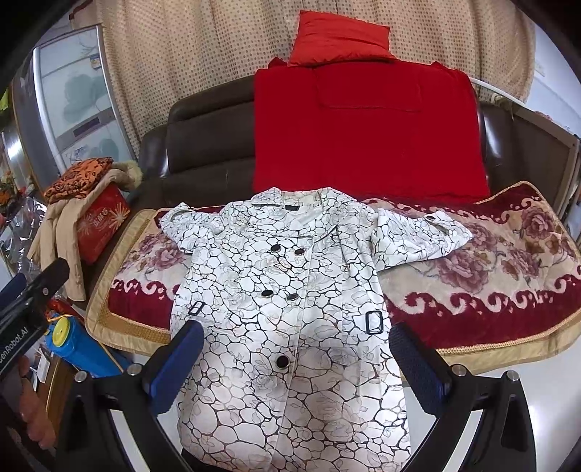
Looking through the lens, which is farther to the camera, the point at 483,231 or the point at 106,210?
the point at 106,210

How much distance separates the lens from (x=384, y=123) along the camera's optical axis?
2.080 ft

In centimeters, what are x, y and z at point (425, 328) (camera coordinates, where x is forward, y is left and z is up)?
(34.6, -24.5, -13.6)

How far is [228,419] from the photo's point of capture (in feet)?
0.811

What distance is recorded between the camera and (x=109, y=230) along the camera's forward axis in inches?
26.16

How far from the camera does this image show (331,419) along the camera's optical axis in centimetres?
24.2

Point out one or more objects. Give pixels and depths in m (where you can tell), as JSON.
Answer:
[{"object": "red cover", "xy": [367, 127], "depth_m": 0.652}, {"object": "white coat", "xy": [287, 291], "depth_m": 0.437}, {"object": "red pillow", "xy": [340, 36]}]

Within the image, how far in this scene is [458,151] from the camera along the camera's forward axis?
1.946ft

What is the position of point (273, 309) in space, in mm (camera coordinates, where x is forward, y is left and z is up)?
(409, 38, -102)

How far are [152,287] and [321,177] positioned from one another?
0.638 m

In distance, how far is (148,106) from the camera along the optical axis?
0.866 meters

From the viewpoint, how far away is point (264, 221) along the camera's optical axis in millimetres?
611

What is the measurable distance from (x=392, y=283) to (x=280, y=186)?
51.1cm

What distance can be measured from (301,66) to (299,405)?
102.9cm

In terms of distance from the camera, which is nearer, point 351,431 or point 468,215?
point 351,431

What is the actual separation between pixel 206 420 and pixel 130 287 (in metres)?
0.504

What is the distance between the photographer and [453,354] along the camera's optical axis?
0.306 meters

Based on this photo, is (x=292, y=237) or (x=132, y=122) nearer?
(x=292, y=237)
